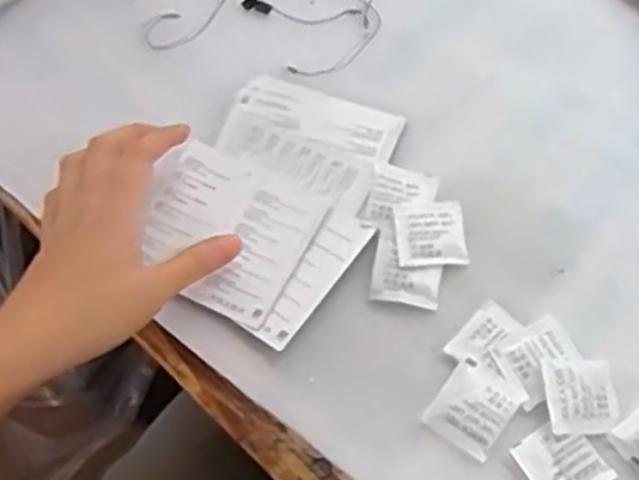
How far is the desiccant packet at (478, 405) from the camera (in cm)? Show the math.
Opposite edges: (498, 372), (449, 443)
Real size: about 4.5 cm
Size in the image = sqrt((498 - 449)^2 + (443 - 372)^2) = 86 px
Focal length: about 860 px
Distance from the camera = focal length * real size / size in the image = 860 * 4.5 / 86 = 45.0 cm
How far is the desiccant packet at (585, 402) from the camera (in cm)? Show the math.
Opposite edges: (579, 358), (579, 436)
Real size: about 4.0 cm
Size in the image = 436 - 358 = 78 px
Distance from the camera = focal length * real size / size in the image = 860 * 4.0 / 78 = 44.1 cm
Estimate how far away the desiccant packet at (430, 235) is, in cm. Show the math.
Opposite edges: (395, 236), (465, 236)
Real size: about 4.0 cm
Size in the image = 465 - 395 = 70 px
Distance from the camera = focal length * real size / size in the image = 860 * 4.0 / 70 = 49.1 cm
